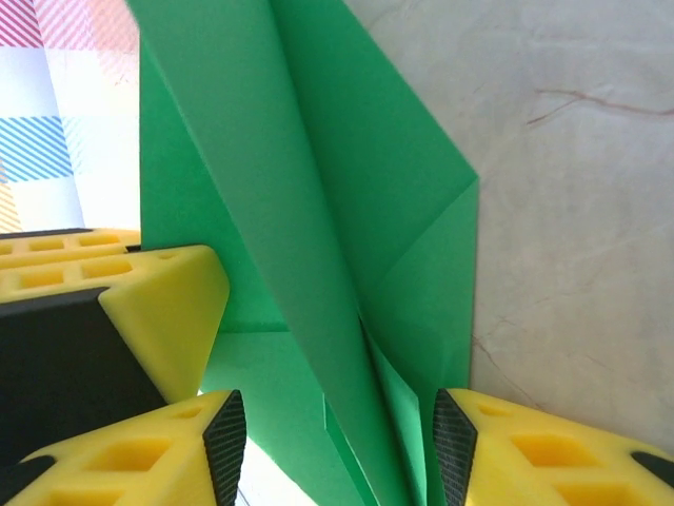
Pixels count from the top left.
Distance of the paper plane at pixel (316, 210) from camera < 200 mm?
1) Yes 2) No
1) Yes
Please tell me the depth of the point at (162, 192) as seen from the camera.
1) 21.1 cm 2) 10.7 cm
2) 10.7 cm
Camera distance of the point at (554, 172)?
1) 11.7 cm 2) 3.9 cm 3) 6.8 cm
3) 6.8 cm
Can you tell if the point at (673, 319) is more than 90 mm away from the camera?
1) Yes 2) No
2) No
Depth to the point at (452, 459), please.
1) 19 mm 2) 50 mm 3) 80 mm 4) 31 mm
3) 80 mm
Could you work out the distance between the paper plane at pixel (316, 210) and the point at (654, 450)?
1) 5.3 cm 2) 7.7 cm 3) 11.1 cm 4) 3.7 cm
2) 7.7 cm
